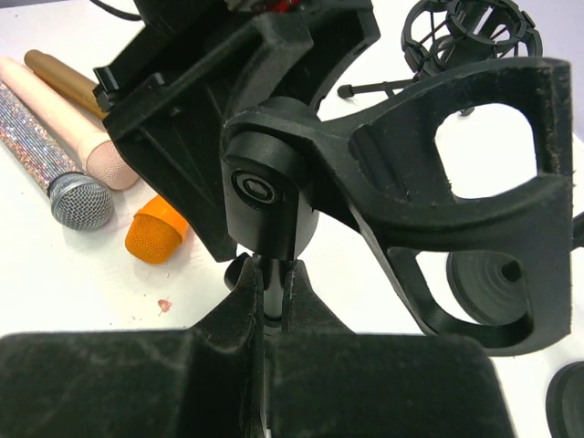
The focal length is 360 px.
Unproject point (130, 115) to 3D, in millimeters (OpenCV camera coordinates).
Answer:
(-66, -43, 144)

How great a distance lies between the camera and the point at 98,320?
31.1 centimetres

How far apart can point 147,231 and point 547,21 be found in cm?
57.1

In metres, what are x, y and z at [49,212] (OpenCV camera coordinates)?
(-0.245, -0.009, 0.355)

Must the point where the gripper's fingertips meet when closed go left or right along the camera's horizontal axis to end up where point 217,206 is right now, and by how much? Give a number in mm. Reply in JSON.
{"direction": "left", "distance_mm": 30}

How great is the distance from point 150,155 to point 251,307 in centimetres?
10.4

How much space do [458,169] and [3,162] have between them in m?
0.511

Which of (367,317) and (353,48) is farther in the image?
(367,317)

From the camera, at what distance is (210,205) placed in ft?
0.559

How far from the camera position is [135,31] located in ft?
1.619

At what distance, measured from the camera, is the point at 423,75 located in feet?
0.804

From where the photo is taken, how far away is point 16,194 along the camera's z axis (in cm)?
35.9

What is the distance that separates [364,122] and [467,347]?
57 mm

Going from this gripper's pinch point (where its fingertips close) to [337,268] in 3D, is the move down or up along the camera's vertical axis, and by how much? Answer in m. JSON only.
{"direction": "down", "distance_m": 0.028}

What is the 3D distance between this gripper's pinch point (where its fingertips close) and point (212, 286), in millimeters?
204

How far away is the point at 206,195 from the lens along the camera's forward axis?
0.541 feet

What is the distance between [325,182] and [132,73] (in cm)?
10.3

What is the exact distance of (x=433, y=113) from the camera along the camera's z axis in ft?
0.284

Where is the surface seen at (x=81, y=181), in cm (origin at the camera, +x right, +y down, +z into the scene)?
(-19.4, -3.6, 32.3)

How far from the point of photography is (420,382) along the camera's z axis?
3.1 cm

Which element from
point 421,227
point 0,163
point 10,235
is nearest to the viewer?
point 421,227

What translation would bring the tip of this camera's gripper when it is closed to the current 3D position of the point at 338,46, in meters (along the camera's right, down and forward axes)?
(0.025, -0.093, 0.001)

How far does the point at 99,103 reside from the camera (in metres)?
0.149

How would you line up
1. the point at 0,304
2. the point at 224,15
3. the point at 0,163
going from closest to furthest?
the point at 224,15 < the point at 0,304 < the point at 0,163

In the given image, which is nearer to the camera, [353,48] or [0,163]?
[353,48]

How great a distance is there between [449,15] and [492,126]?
11.08 inches

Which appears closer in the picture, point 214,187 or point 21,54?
point 214,187
